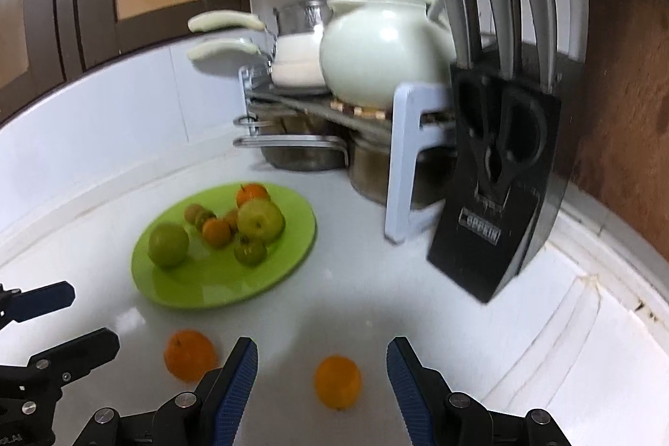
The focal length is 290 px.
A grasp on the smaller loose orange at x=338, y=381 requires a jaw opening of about 0.03 metres.
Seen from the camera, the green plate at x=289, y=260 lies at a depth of 0.28 metres.
